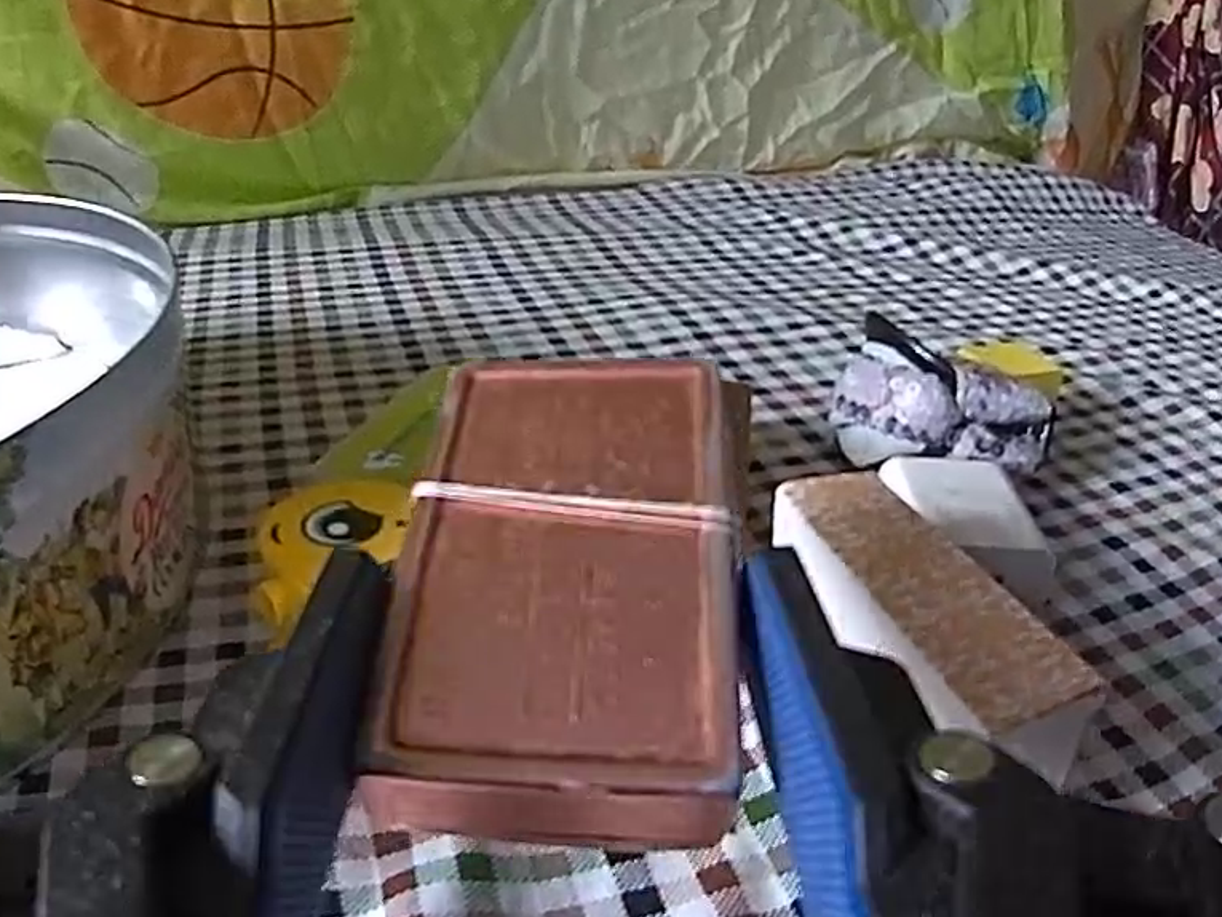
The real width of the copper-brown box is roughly 0.041 m.
